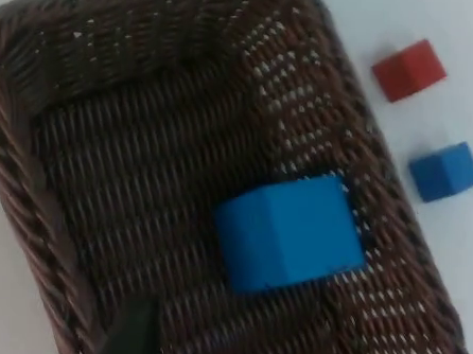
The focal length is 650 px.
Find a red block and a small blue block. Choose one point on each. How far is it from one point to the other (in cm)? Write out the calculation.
Red block: pixel (410, 71), depth ≈ 40.7 cm
Small blue block: pixel (448, 172), depth ≈ 39.6 cm
Gap across the image ≈ 6.5 cm
Depth gap = 40.7 − 39.6 = 1.1 cm
Distance = √(gap across the image² + depth gap²) = √(6.5² + 1.1²) = 6.6 cm
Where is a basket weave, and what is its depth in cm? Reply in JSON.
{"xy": [141, 98], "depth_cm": 36.6}
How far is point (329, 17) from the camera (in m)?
0.345
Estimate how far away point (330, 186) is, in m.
0.329
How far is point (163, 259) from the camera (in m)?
0.348
